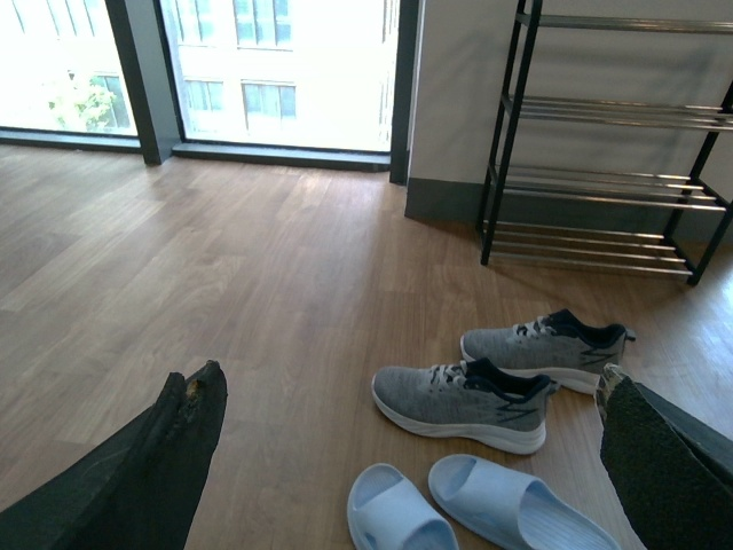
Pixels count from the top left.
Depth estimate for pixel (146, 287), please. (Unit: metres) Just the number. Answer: 0.980
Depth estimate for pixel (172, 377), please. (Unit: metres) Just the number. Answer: 0.096
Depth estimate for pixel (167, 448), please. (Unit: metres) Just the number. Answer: 0.075
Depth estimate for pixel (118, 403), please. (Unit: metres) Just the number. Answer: 0.711
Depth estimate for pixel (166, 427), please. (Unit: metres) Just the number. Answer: 0.076
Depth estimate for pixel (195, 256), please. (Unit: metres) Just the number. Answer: 1.092
